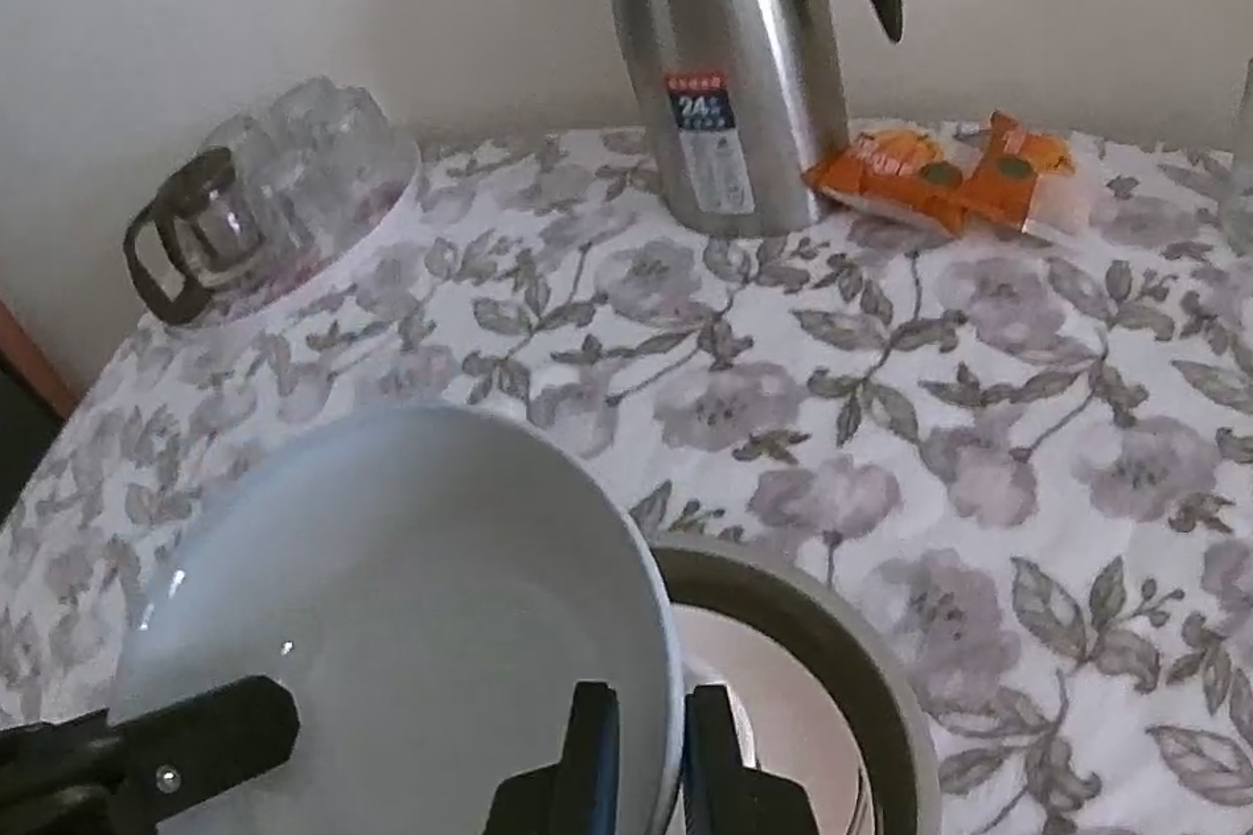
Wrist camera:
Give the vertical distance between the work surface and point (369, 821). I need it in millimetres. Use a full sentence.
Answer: Measured up from the work surface, point (369, 821) is at 172 mm.
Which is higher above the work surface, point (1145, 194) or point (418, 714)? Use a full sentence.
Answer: Of point (1145, 194) and point (418, 714), point (418, 714) is higher.
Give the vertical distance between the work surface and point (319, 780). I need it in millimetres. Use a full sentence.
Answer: Point (319, 780) is 177 mm above the work surface.
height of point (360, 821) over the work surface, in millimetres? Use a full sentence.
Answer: Relative to the work surface, the height of point (360, 821) is 173 mm.
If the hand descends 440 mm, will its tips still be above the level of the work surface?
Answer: No.
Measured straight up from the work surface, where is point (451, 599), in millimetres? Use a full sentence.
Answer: Point (451, 599) is 186 mm above the work surface.
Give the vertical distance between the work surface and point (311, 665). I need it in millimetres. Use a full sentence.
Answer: Point (311, 665) is 182 mm above the work surface.
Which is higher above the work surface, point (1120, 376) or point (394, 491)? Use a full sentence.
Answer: The one that's higher is point (394, 491).
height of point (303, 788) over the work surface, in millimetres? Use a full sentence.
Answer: Relative to the work surface, the height of point (303, 788) is 178 mm.
